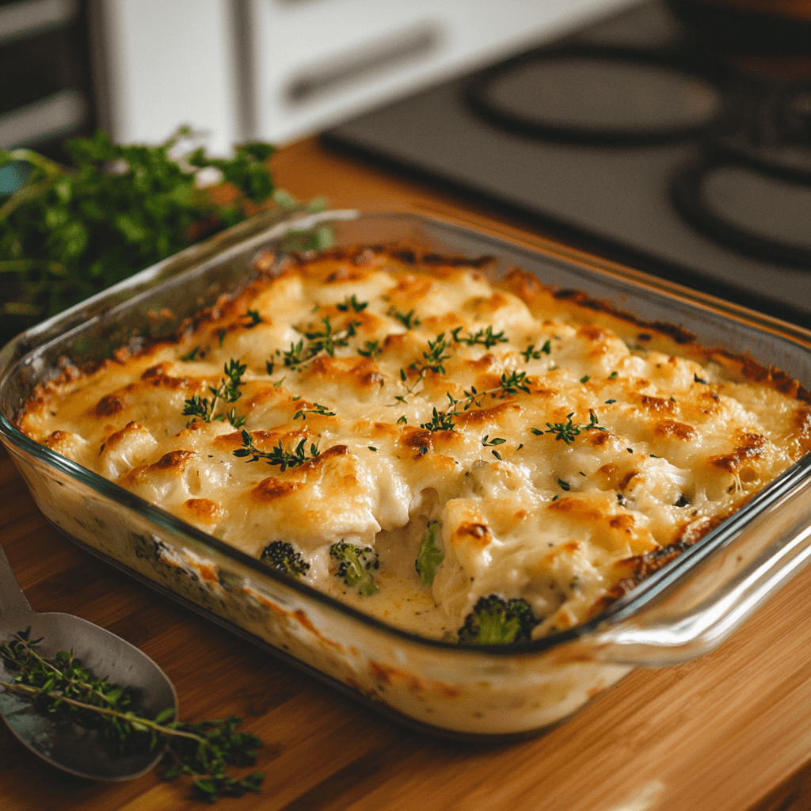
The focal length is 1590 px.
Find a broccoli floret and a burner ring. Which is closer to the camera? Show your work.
Broccoli floret: at (498, 622), depth: about 59.4 cm
Burner ring: at (602, 108), depth: about 100.5 cm
Comparison: 59.4 < 100.5
Answer: broccoli floret
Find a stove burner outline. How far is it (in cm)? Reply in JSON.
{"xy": [596, 134], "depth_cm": 96.4}
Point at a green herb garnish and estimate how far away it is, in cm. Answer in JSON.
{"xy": [277, 452], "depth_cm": 65.9}
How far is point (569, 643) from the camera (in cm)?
54.8
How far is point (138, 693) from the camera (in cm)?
60.5
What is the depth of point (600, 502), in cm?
62.3
